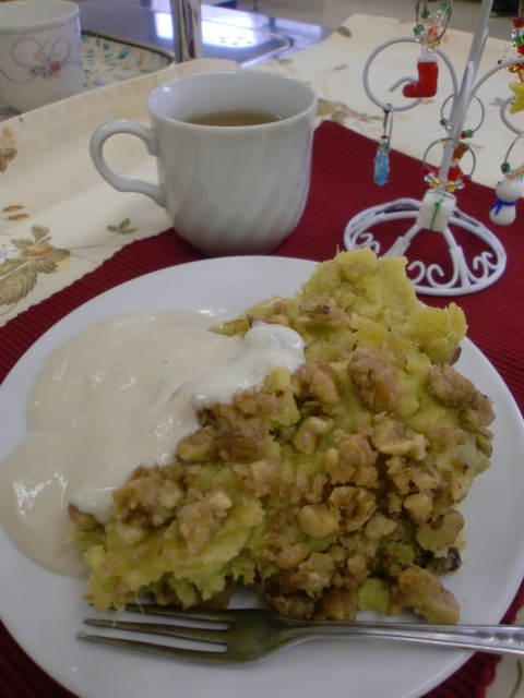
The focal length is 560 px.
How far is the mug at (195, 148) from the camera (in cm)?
31.5
